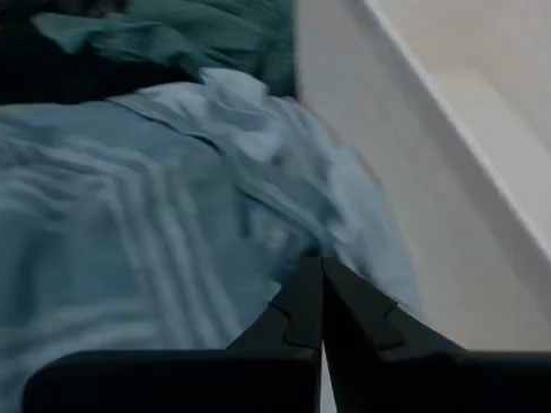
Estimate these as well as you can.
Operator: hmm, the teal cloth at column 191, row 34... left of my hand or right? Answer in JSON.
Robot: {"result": "left"}
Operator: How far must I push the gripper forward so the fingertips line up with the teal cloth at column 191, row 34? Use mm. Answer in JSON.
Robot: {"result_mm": 334}
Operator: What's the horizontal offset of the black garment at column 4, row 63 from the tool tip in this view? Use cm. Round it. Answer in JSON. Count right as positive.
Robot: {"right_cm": -30}
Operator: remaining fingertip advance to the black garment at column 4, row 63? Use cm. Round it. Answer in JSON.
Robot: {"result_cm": 31}
